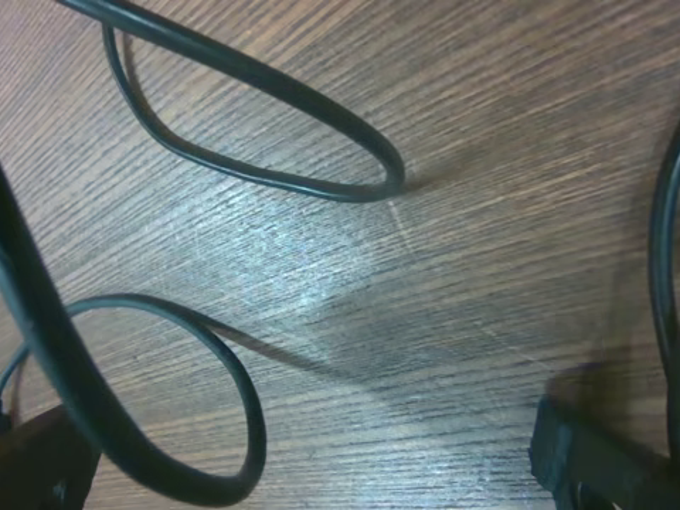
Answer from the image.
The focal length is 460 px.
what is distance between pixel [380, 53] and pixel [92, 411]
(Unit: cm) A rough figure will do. ~9 centimeters
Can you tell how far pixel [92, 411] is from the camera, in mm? Around 51 millimeters.
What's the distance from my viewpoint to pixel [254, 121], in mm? Somewhere near 122 millimeters.
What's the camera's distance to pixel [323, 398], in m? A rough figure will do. It's 0.13 meters away.
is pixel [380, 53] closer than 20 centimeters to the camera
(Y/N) Y.
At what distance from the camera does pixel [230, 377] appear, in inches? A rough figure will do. The camera is 6 inches from pixel [230, 377].
